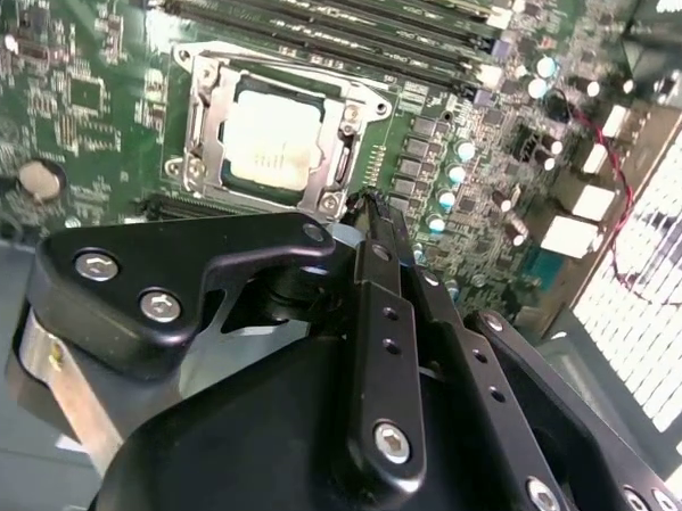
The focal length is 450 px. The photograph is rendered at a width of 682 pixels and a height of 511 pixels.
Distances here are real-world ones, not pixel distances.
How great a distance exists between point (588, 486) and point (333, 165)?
0.173m

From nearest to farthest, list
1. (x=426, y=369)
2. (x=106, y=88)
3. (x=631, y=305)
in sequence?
1. (x=426, y=369)
2. (x=631, y=305)
3. (x=106, y=88)

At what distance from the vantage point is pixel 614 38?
0.200m

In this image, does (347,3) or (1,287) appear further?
(1,287)

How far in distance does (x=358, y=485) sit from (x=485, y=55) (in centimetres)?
18.7

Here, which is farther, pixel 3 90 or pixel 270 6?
pixel 3 90

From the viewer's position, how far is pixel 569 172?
22.0 centimetres

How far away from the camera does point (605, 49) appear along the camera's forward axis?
20.2 centimetres

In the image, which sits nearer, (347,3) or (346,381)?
(346,381)

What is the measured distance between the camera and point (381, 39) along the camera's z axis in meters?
0.200

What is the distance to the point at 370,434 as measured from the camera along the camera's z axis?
0.064 meters

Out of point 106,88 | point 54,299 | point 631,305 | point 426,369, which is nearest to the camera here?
point 54,299

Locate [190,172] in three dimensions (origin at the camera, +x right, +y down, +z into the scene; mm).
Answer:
(-76, -42, 229)

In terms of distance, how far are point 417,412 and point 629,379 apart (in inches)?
5.90

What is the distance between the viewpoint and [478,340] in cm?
10.3

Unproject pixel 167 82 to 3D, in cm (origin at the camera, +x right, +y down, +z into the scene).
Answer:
(-8.2, -8.2, 21.3)

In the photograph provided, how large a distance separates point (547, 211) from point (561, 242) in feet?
0.058

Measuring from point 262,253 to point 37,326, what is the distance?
0.043m

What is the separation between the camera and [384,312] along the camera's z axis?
0.096 meters

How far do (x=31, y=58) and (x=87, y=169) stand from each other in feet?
0.181

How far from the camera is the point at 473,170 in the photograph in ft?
0.755

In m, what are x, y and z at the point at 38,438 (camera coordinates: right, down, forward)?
(-0.109, 0.066, 0.161)

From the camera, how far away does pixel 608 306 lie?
0.200m
